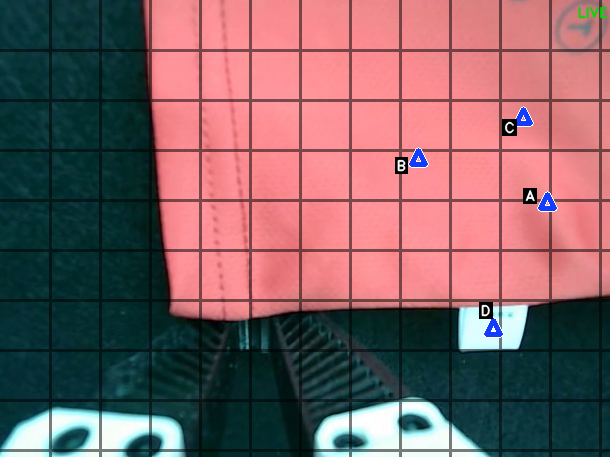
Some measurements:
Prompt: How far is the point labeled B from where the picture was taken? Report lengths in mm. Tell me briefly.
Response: Around 107 mm.

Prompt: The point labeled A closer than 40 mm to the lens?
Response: No

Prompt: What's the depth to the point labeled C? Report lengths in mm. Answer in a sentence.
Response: The depth is 109 mm.

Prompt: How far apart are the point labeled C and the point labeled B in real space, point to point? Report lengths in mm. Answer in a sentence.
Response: I get 29 mm.

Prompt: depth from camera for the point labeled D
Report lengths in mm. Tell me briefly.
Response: 115 mm, roughly.

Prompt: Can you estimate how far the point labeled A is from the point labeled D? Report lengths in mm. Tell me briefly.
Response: 35 mm

